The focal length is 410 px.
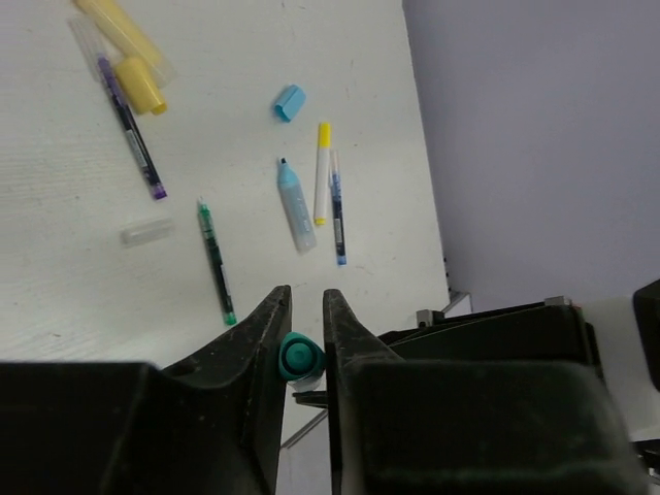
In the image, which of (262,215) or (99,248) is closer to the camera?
(99,248)

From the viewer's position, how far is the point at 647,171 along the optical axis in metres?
0.547

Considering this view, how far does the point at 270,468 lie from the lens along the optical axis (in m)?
0.092

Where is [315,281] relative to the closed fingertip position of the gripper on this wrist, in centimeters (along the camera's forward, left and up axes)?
(32.9, 0.3, -1.8)

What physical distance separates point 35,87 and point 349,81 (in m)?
0.362

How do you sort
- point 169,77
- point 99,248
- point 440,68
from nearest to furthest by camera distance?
point 99,248
point 169,77
point 440,68

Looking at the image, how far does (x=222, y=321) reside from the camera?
384mm

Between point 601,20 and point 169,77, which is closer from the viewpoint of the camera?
point 169,77

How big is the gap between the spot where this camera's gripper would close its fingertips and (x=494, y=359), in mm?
93

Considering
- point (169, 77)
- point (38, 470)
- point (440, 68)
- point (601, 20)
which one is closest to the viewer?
point (38, 470)

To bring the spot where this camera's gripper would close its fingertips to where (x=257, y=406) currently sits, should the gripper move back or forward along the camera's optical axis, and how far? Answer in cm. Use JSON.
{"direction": "back", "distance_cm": 7.6}

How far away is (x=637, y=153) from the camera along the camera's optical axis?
548 mm

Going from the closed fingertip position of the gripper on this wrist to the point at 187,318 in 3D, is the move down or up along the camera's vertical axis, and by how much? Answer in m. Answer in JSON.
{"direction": "down", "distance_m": 0.042}

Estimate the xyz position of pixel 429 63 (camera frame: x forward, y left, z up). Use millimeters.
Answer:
(689, -184, 322)

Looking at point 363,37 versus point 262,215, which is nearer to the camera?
point 262,215

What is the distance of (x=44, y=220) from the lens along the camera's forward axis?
0.917 feet

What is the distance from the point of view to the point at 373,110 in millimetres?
570

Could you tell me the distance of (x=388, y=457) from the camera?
30mm

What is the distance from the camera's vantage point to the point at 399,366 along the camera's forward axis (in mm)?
35

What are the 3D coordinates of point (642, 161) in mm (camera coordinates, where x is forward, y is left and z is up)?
(547, -438, 123)

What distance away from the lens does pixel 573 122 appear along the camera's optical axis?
22.99 inches

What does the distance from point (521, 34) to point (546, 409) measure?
0.710 metres

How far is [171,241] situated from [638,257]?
2.082 ft

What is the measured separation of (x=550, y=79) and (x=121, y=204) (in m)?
0.601

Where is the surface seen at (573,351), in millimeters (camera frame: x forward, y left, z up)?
(168, -105, -42)

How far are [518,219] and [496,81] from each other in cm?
22.3

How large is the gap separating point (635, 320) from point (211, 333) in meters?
0.316
